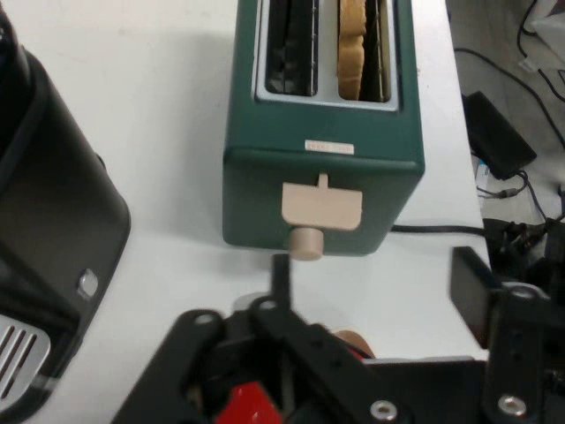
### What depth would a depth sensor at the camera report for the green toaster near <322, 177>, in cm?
32.9 cm

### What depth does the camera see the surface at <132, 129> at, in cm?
50.5 cm

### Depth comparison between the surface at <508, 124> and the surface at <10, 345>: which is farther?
The surface at <508, 124>

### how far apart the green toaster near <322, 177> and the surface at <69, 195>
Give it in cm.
15.7 cm

